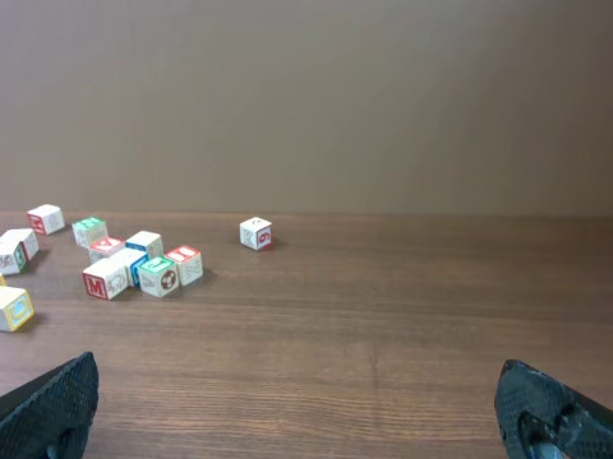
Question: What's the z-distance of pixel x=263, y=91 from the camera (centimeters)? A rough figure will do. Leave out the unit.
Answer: 57

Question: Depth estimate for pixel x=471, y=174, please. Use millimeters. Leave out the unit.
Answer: 619

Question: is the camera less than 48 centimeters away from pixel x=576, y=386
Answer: yes

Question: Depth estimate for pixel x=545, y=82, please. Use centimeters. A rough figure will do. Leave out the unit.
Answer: 56

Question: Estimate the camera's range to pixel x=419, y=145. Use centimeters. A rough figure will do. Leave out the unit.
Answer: 60

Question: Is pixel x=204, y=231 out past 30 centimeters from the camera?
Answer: yes

